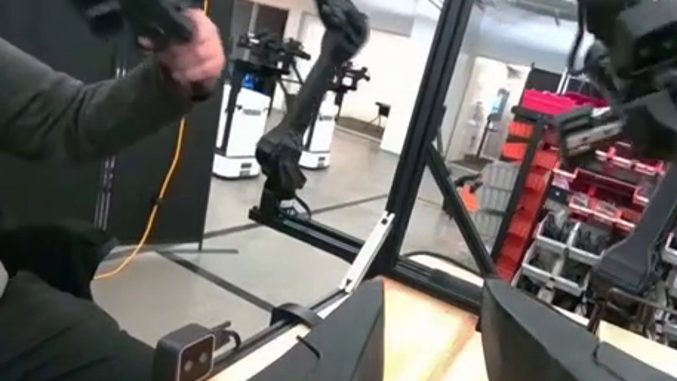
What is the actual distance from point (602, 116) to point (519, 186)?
7.009ft

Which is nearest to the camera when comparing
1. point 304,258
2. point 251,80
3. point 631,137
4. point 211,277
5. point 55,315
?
point 631,137

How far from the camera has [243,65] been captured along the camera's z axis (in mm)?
3474

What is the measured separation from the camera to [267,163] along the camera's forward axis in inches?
33.78

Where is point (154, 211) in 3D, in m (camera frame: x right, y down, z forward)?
(-0.837, 0.099, 2.288)

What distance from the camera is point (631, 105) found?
0.364 m

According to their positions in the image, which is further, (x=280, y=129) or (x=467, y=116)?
(x=467, y=116)

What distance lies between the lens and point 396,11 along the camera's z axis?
4.664 meters

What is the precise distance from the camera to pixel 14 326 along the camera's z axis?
2.024 feet

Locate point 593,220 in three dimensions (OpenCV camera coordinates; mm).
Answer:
(1126, 129, 2012)

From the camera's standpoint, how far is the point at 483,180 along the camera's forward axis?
8.789 ft

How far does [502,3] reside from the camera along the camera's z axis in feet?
14.683

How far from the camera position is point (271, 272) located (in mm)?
2465

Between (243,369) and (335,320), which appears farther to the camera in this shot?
(243,369)

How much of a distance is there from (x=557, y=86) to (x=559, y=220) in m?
1.597

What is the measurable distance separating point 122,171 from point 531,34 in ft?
12.496

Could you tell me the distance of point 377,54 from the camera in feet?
15.562

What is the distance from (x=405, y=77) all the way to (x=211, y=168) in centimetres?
275.0

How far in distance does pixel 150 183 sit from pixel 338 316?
2296 millimetres

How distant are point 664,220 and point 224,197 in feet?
9.809

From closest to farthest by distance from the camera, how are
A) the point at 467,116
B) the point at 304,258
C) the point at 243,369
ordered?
the point at 243,369, the point at 304,258, the point at 467,116

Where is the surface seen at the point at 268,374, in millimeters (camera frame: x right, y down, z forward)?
(-9, 24, 63)

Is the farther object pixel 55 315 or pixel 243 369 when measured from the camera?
pixel 55 315
